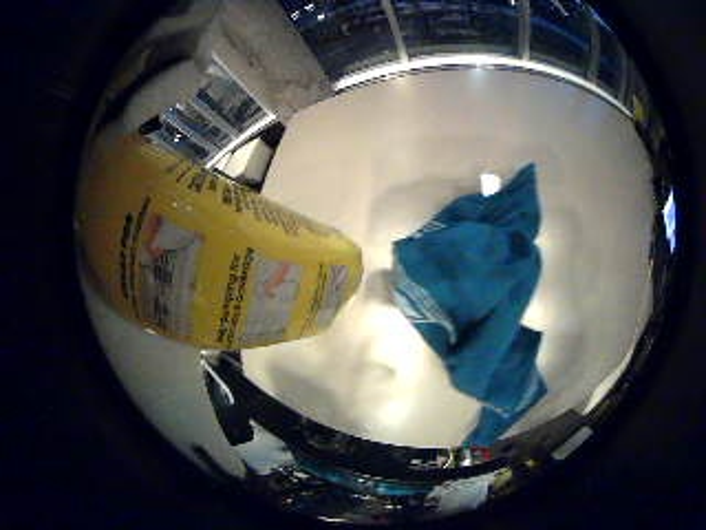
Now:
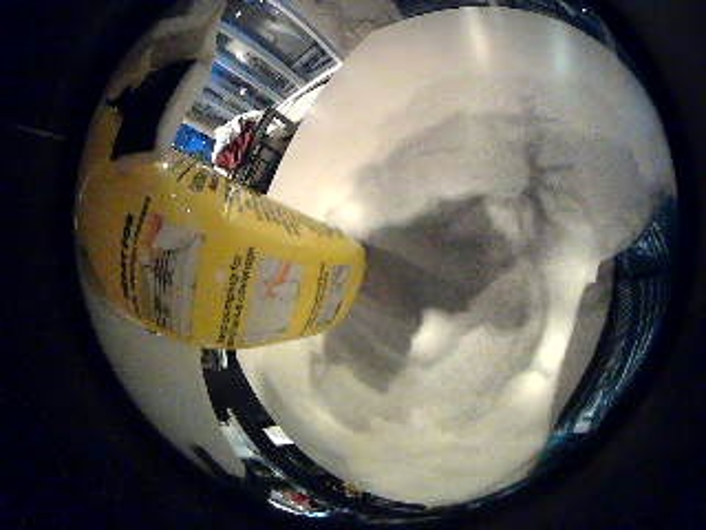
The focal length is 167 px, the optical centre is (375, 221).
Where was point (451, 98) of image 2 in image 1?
[333, 192]
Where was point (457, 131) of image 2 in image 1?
[335, 211]
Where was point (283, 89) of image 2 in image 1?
[217, 138]
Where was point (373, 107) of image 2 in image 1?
[300, 196]
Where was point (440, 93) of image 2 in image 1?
[329, 189]
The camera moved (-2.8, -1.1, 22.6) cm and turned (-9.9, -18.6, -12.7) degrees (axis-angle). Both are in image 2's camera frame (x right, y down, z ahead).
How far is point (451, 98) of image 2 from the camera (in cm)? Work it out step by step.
In image 1: (333, 192)
Lens distortion: too large to triangulate
Depth by eye ≈ 13.4 cm
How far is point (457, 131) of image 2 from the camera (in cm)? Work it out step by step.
In image 1: (335, 211)
Lens distortion: too large to triangulate
Depth by eye ≈ 12.2 cm
